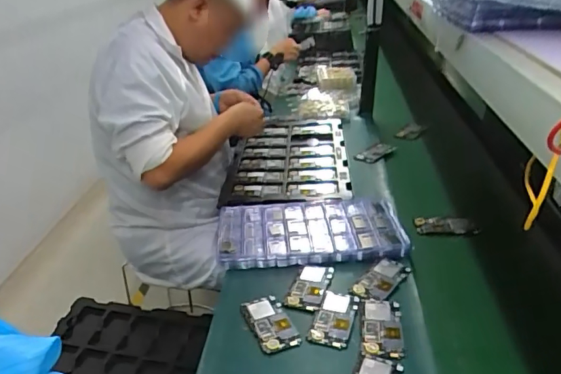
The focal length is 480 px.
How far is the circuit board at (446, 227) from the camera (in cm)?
94.8
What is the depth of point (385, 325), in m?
0.75
